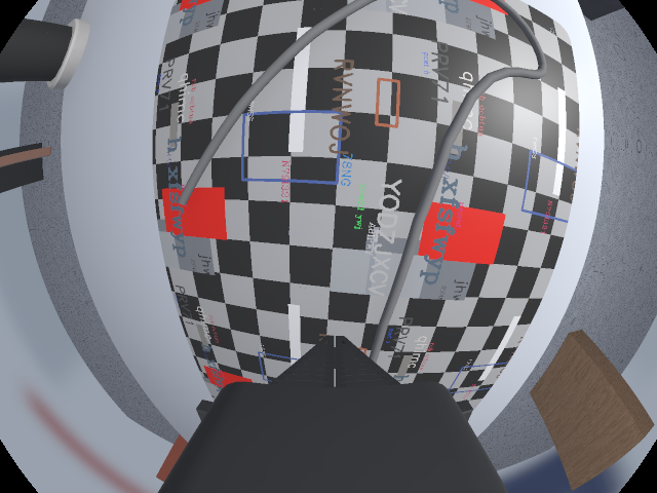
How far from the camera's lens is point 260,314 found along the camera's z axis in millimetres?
156

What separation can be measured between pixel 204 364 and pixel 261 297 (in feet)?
0.39

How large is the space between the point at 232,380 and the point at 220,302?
0.10 metres

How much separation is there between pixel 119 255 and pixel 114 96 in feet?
0.47

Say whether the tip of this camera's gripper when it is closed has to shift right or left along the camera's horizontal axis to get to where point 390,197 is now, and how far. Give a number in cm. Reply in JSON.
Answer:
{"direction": "right", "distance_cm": 2.9}

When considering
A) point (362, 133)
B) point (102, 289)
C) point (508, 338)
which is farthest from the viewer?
point (102, 289)

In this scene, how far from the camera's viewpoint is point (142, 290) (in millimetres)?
169

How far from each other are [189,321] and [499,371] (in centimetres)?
28.0

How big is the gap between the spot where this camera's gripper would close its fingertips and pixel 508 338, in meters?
0.15

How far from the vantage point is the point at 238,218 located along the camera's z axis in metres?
0.13

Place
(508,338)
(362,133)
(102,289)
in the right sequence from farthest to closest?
(102,289) > (508,338) > (362,133)

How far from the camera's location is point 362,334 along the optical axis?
15.2 cm

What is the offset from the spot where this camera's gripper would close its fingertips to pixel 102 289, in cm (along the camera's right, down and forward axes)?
(-26.8, 0.3, 6.9)

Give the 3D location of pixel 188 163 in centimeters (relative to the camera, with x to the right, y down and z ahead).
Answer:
(-8.7, -5.2, 12.4)

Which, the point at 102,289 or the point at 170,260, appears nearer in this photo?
the point at 170,260

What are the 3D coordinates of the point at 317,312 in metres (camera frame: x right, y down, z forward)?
(-0.007, 0.043, 0.149)

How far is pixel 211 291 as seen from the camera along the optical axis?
155 millimetres

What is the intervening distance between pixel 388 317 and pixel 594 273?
176.7cm

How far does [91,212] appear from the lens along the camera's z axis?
0.15 m

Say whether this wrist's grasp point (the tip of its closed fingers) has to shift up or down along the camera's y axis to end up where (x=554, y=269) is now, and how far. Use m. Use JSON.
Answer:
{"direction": "up", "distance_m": 0.030}

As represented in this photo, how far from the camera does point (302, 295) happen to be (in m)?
0.15

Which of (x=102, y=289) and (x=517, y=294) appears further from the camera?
(x=102, y=289)

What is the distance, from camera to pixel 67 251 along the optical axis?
124.2cm

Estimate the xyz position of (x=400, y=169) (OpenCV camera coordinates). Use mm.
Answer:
(37, -39, 113)

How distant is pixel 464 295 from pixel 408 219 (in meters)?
0.07

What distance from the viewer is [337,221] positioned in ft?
0.42

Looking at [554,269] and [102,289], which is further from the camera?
[102,289]
